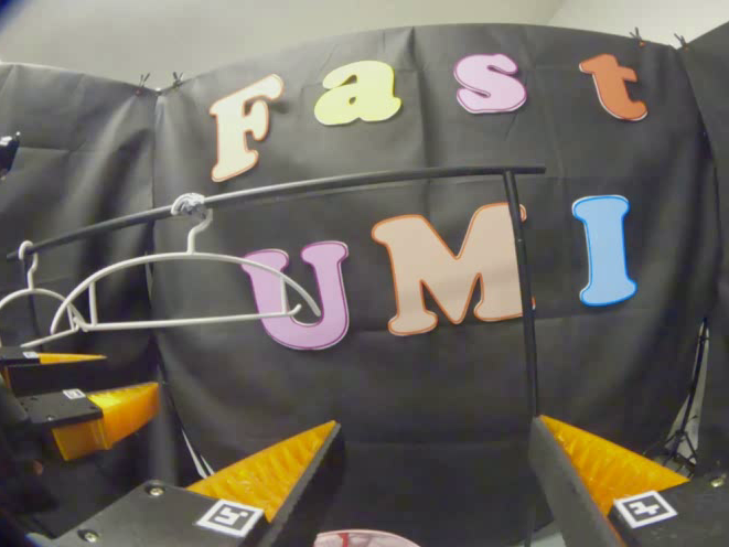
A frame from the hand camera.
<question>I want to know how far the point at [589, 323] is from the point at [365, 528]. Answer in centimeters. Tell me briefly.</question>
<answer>About 100.9 cm apart.</answer>
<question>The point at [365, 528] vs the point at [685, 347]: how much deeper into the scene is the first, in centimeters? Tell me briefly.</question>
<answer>16.5 cm behind.</answer>
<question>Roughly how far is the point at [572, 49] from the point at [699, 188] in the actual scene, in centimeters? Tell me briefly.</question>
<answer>Approximately 66.1 cm.</answer>
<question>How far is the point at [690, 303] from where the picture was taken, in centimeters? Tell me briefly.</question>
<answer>About 70.7 cm from the camera.</answer>
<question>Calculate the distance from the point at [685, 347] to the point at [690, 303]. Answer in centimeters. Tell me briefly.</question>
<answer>Around 15.8 cm, point to point.</answer>
